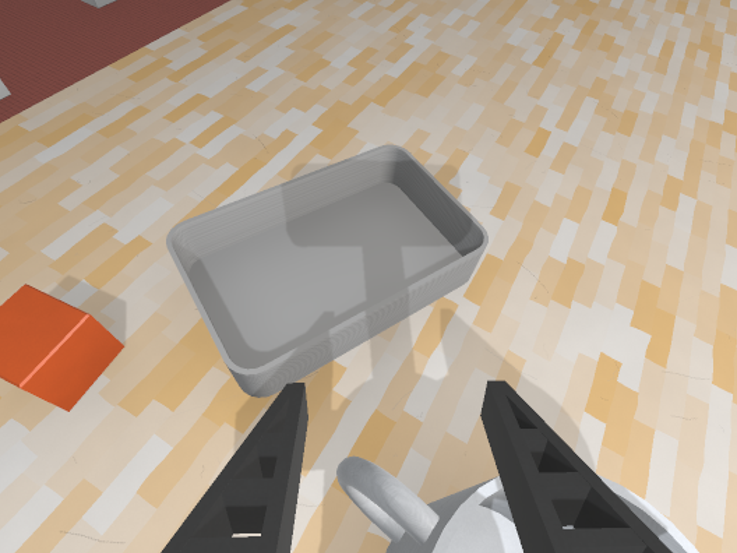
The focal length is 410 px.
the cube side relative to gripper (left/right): left
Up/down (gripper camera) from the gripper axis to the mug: down
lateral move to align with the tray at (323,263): left: 4 cm
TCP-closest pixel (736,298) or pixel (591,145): pixel (736,298)
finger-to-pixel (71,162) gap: 33 cm
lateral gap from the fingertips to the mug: right: 4 cm
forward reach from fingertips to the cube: 7 cm
